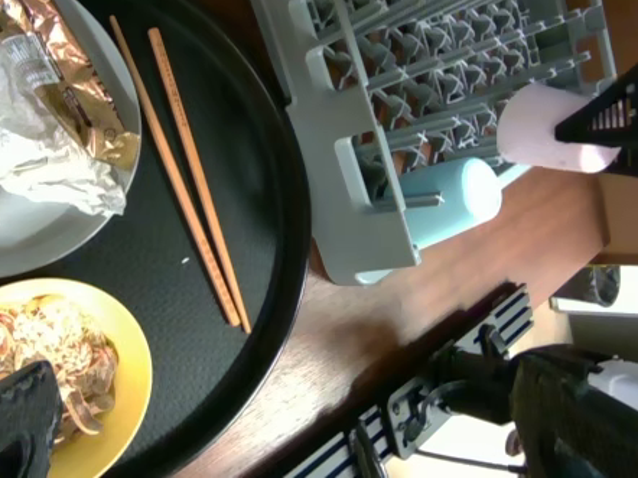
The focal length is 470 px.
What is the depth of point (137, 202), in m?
0.330
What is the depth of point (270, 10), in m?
0.366
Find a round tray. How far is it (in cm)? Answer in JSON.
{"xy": [139, 262], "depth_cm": 32.9}
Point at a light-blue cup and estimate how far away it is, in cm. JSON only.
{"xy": [464, 179], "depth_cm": 39.0}
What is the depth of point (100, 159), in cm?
28.1
